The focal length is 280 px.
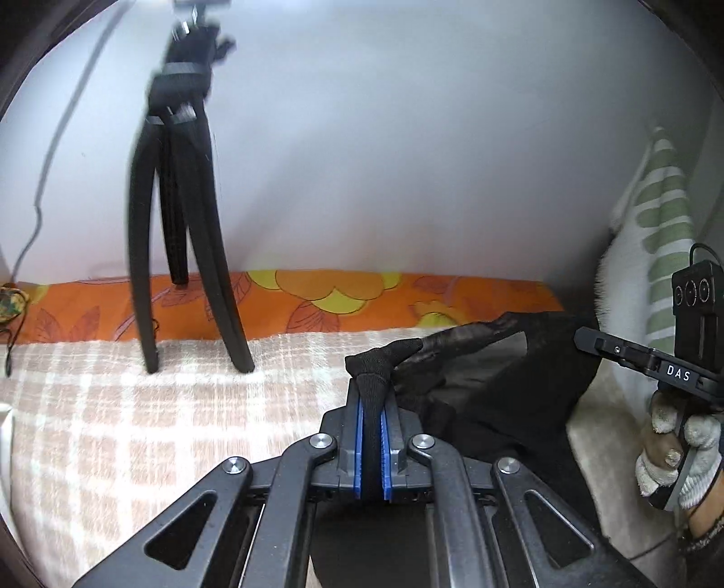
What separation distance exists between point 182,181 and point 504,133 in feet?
0.872

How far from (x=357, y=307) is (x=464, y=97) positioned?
0.223 metres

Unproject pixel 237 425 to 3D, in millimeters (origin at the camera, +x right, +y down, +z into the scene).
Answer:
(-90, 79, 170)

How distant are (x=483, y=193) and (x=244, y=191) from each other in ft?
0.773

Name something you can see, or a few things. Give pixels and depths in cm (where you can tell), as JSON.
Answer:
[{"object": "striped pillow", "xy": [656, 226]}, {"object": "black tripod", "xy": [181, 226]}, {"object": "small black garment", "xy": [507, 385]}, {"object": "checked blanket", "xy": [136, 407], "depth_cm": 14.9}, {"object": "orange flowered sheet", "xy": [317, 303], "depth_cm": 26.6}]

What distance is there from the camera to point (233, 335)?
16.0cm

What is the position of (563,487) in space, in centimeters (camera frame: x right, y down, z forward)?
(15.5, 13.6, 14.3)

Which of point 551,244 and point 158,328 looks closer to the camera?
point 158,328

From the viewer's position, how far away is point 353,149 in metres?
0.194

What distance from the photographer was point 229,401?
179 millimetres

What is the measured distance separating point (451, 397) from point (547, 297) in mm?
335

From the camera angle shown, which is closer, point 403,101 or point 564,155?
point 403,101

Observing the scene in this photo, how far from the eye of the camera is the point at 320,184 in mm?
213

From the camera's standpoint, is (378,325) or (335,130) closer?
(335,130)

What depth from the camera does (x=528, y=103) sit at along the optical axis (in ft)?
0.568

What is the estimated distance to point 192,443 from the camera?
0.151 meters

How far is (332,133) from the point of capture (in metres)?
0.178

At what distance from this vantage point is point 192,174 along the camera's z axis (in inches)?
3.72
